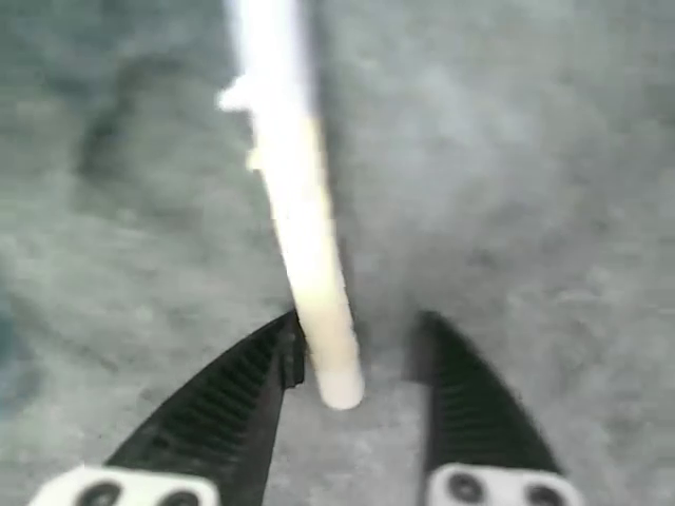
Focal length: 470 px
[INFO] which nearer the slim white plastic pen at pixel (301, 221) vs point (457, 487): point (457, 487)
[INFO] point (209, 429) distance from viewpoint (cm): 8.8
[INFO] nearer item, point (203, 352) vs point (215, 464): point (215, 464)
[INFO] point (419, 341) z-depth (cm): 12.0
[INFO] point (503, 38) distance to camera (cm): 9.6
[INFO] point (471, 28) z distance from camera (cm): 9.5
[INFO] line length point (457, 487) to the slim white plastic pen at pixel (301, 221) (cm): 5.8
